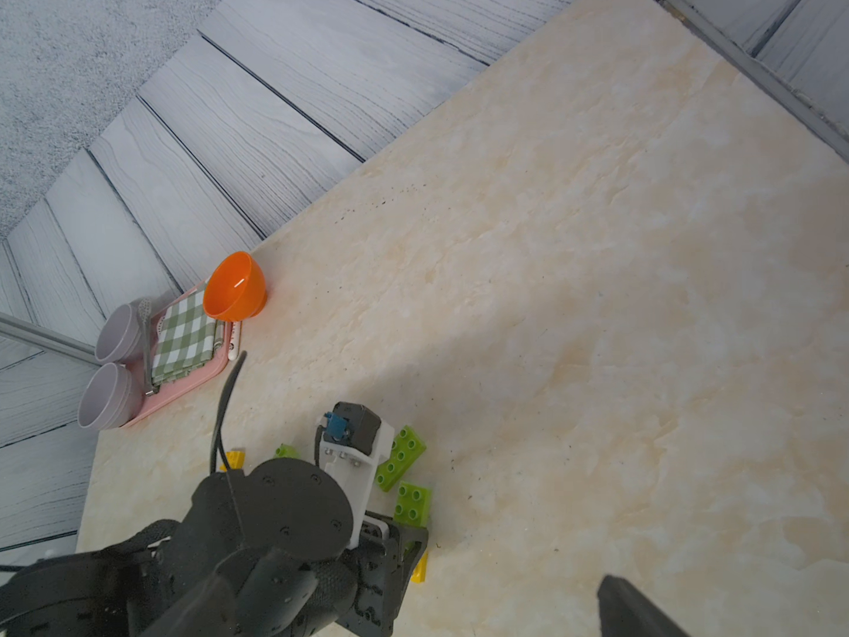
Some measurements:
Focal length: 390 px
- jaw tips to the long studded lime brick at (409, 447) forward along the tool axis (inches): 10.3
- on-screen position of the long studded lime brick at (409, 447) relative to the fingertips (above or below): above
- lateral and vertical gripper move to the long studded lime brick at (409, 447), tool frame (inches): left 0.4, down 6.4
